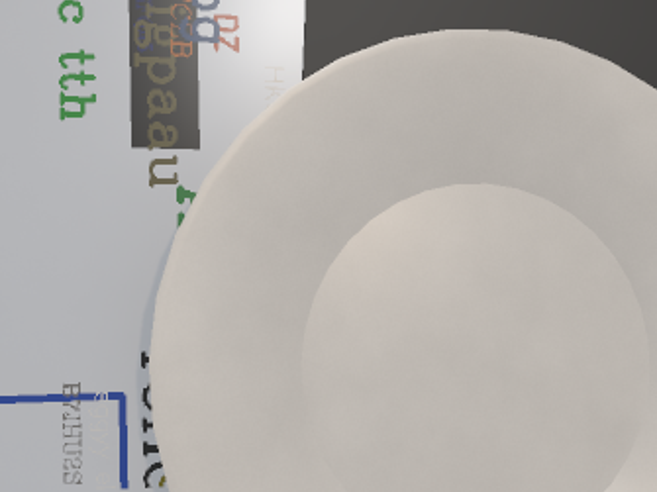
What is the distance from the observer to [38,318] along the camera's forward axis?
0.764 feet

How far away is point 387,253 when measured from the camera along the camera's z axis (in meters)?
0.248

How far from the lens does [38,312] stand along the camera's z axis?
0.233 metres

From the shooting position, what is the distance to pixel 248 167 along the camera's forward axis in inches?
9.09

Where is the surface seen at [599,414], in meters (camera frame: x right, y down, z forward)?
(0.092, 0.057, 0.253)

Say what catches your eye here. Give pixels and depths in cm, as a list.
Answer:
- plate (467, 365): 24.8 cm

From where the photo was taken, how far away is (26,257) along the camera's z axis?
0.235 m

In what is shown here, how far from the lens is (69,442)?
9.02 inches

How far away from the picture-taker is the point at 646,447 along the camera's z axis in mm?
253

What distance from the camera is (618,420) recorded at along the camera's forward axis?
25.4cm
